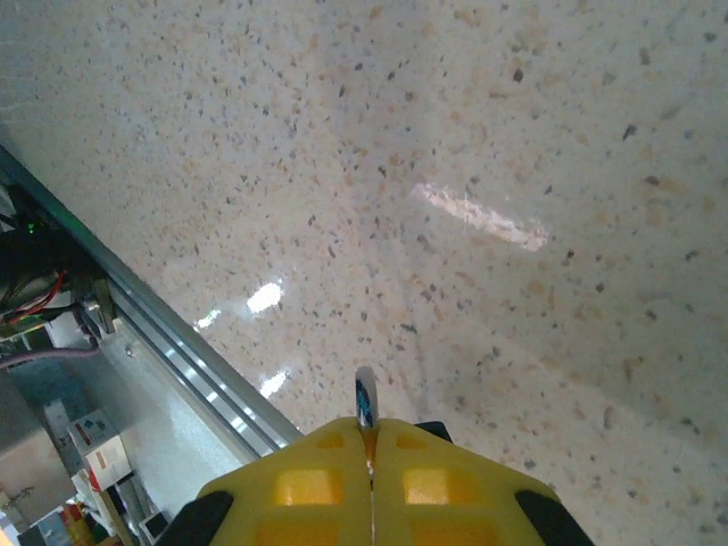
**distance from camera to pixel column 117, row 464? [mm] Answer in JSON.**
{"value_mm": 663}

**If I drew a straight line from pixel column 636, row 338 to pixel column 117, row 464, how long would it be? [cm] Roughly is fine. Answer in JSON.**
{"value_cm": 77}

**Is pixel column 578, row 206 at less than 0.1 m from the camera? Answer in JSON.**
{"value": true}

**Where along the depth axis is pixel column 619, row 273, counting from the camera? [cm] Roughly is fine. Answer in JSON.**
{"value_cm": 8}

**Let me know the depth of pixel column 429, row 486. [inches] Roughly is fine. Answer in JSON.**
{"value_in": 3}

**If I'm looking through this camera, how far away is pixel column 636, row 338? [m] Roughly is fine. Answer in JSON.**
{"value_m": 0.09}

